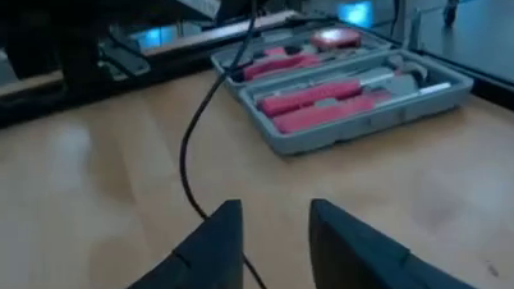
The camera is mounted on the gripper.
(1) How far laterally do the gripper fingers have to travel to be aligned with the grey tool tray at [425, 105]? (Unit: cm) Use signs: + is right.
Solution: +16.2
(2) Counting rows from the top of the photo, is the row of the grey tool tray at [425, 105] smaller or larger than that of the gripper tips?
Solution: smaller
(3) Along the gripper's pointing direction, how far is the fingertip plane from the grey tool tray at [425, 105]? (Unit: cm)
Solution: 27.4
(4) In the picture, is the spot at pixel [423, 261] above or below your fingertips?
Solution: below
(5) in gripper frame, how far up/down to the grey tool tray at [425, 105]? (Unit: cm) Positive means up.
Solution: -4.3
